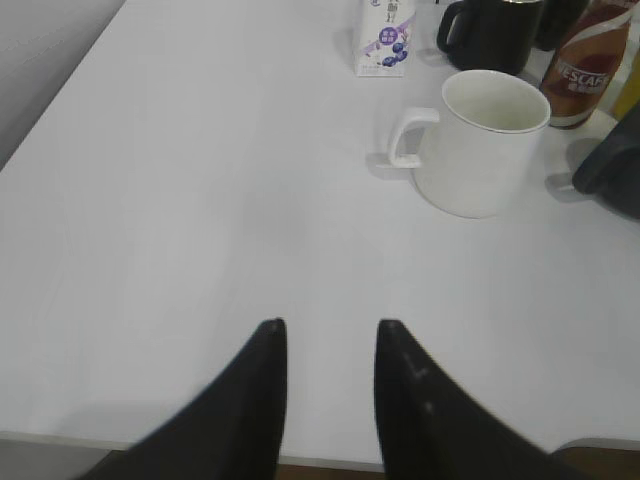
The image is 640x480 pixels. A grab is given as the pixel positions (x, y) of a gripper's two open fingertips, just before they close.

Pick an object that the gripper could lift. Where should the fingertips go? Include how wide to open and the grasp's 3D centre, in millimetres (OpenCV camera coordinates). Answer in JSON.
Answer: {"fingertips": [[436, 101], [544, 139]], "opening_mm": 90, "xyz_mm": [137, -84, 403]}

